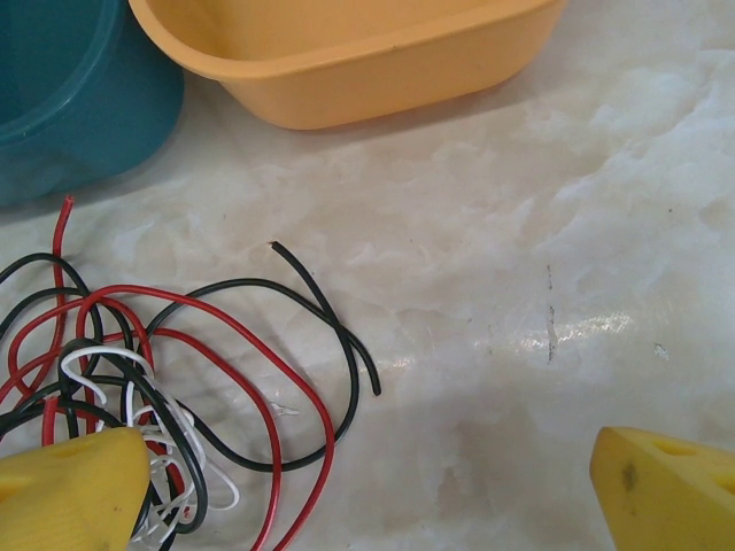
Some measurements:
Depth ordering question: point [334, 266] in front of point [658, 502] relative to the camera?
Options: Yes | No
No
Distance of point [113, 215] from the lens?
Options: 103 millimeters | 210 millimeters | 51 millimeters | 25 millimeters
210 millimeters
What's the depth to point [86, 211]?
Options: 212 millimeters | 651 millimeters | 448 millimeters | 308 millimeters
212 millimeters
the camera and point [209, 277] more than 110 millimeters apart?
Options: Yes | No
Yes
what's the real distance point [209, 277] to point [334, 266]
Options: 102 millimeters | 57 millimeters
57 millimeters
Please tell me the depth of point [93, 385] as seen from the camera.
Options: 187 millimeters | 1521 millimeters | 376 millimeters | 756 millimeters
187 millimeters
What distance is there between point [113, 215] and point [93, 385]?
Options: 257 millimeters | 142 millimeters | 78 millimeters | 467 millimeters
78 millimeters
